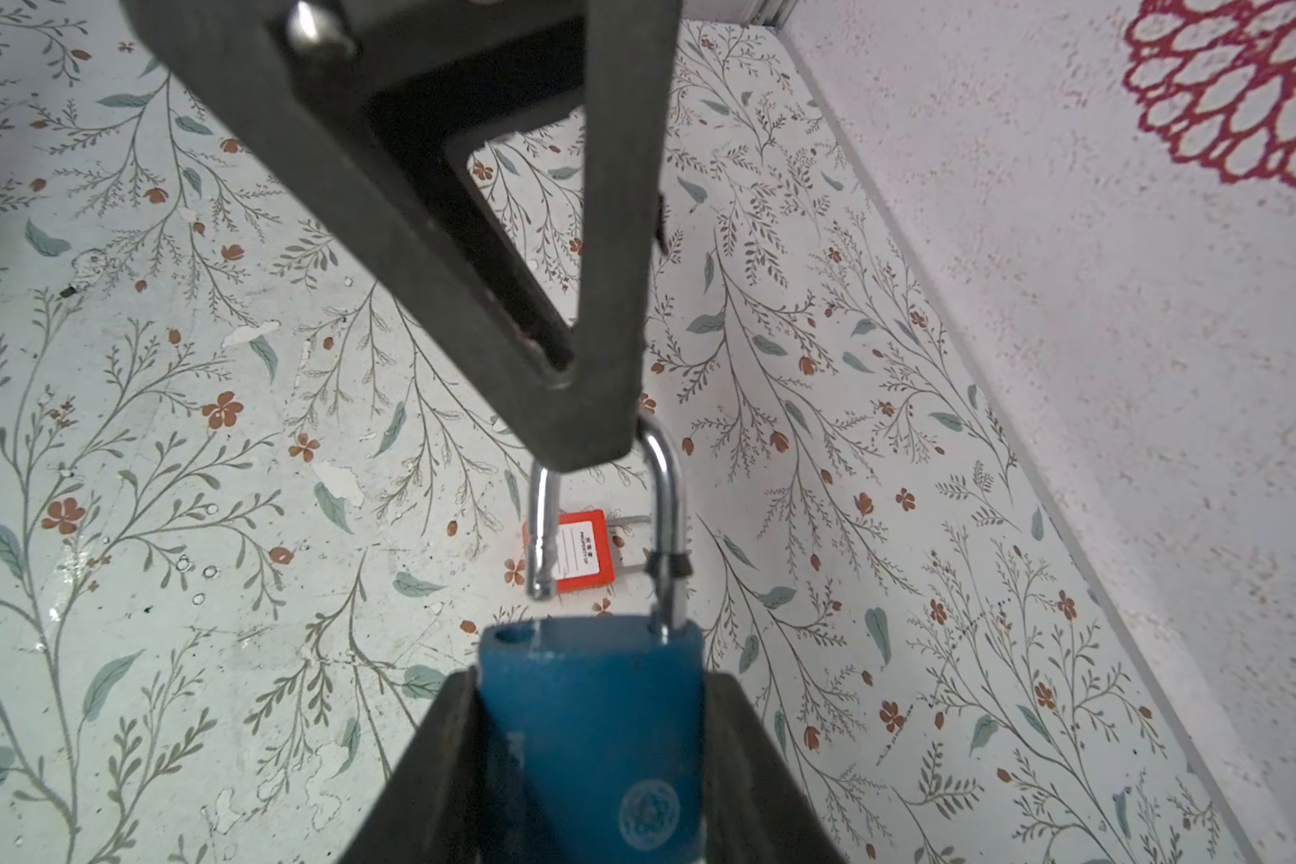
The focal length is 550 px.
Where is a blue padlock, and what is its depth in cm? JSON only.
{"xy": [590, 687], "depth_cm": 8.5}
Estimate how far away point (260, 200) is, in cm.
35.5
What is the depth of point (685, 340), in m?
0.41
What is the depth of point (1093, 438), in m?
0.46
